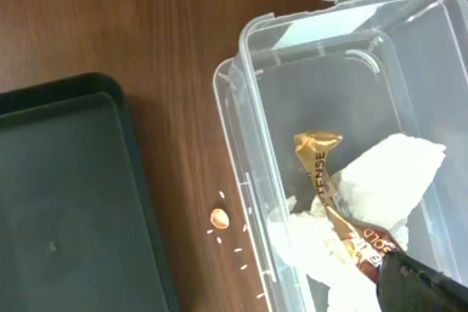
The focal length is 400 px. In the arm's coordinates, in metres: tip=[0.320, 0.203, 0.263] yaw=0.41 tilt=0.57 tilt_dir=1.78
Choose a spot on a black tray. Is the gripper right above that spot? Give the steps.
Black tray: pixel (32, 219)
Where the gripper would land: (151, 203)
Error right in the picture ≈ -0.105 m
Error up in the picture ≈ -0.014 m
Picture right, in the arm's axes = (cos(yaw), sin(yaw)) = (cos(0.41), sin(0.41)) = (0.917, 0.399)
Picture up, in the arm's axes = (-sin(yaw), cos(yaw)) = (-0.399, 0.917)
Move = error right · picture right + error up · picture up = -0.105 · (0.917, 0.399) + (-0.014) · (-0.399, 0.917) = (-0.091, -0.055) m
Target = tip + move = (0.320, 0.203) + (-0.091, -0.055) = (0.229, 0.148) m
Length of the move = √((-0.091)² + (-0.055)²) = 0.106 m
Lined up (within 0.02 m)? 0.106 ≥ 0.02, so no
